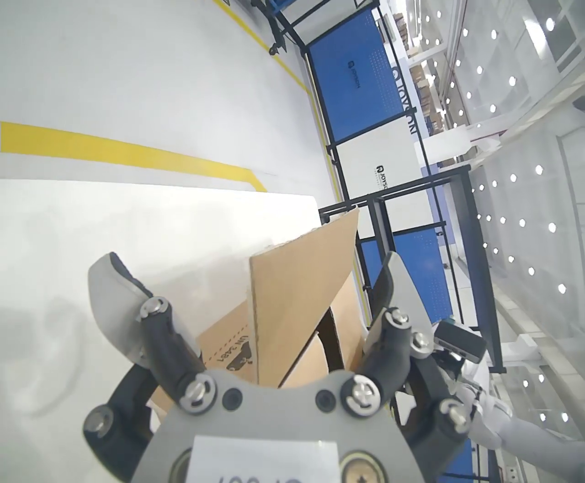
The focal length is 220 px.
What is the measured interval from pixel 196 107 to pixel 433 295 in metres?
3.15

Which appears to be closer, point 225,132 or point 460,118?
point 225,132

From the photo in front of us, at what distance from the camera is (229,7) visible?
172.3 cm

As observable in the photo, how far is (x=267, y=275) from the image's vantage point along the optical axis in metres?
0.13

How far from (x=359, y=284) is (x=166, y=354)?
3.32m

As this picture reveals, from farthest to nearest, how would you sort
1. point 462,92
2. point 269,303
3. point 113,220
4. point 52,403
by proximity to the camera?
point 462,92 → point 113,220 → point 52,403 → point 269,303

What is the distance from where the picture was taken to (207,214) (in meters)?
0.35

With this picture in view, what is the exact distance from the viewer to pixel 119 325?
0.07 m

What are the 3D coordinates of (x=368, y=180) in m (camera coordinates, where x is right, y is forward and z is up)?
(1.204, 2.947, 0.884)

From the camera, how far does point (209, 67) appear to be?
1397mm

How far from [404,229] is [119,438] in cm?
319.0

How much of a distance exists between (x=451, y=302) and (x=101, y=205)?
3422 millimetres

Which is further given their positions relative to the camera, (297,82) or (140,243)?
(297,82)

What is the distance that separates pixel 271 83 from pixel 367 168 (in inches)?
63.53

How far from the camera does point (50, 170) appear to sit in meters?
0.65

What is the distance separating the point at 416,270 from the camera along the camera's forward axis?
9.011 ft

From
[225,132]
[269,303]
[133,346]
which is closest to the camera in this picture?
[133,346]

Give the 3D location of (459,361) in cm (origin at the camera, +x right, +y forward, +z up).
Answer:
(31.3, 36.1, -20.1)

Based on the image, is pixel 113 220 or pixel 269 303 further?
pixel 113 220

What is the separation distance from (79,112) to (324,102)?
10.160 feet

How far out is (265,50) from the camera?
2119 mm

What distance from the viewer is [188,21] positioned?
130.1 centimetres

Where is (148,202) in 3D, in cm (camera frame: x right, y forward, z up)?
(-16.5, 27.1, 5.4)
